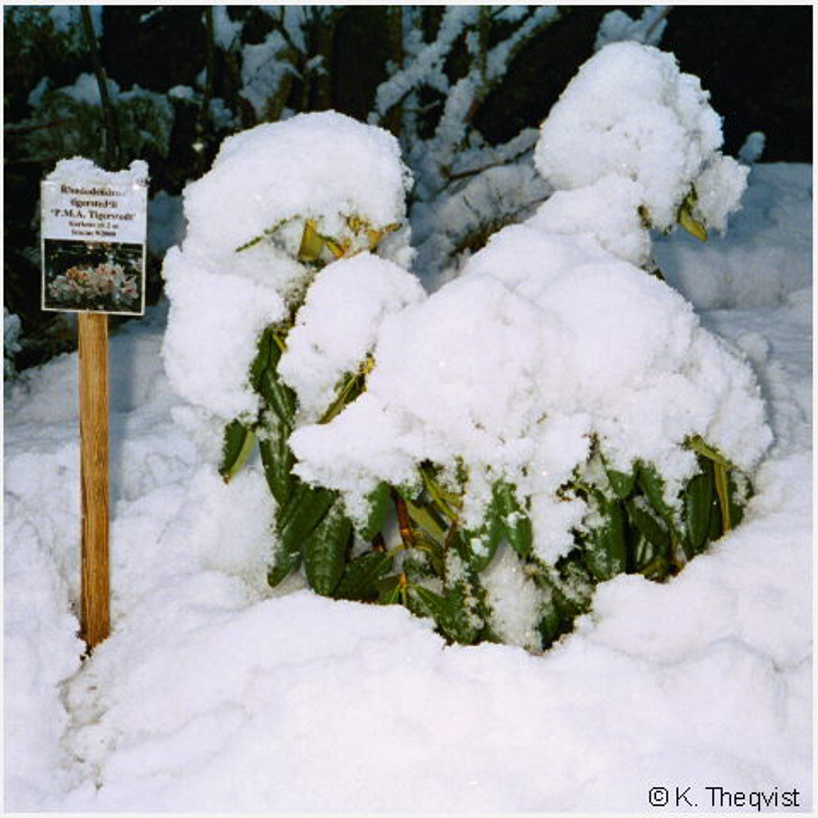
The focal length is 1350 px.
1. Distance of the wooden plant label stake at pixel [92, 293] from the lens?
~182 cm
